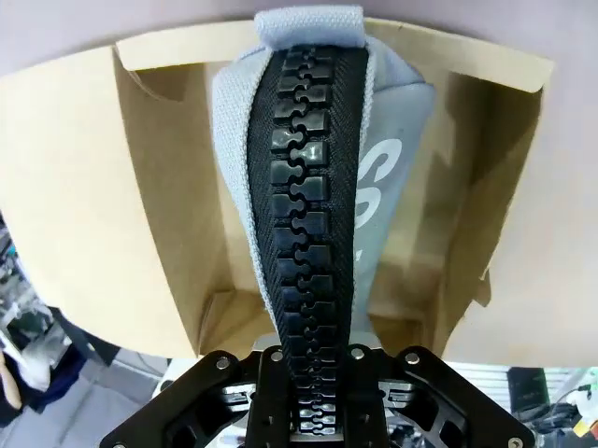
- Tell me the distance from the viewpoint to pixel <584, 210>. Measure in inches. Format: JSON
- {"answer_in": 7.6}
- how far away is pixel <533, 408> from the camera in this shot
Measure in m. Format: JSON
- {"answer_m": 0.455}
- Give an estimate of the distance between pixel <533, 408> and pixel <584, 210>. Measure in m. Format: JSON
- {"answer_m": 0.479}
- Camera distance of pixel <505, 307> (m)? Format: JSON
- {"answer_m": 0.265}
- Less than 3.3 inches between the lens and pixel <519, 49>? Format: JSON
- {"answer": false}
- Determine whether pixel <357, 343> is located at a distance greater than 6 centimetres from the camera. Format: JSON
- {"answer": true}
